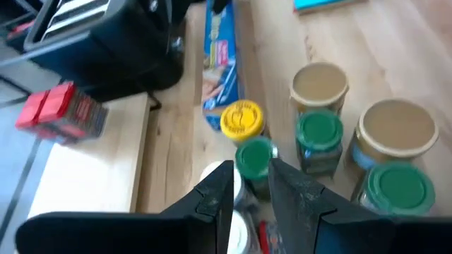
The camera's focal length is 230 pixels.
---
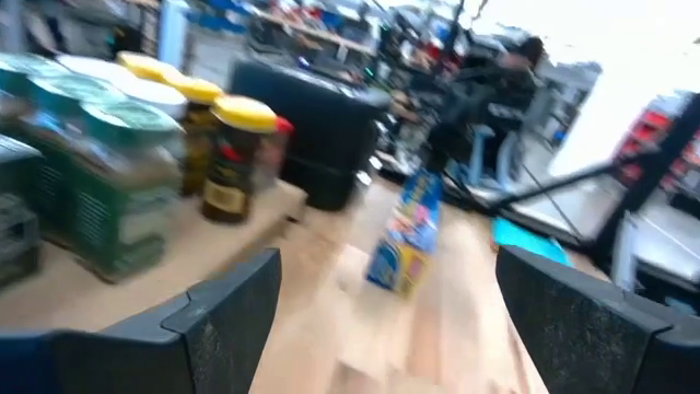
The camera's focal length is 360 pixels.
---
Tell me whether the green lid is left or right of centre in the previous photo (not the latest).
right

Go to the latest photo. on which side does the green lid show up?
left

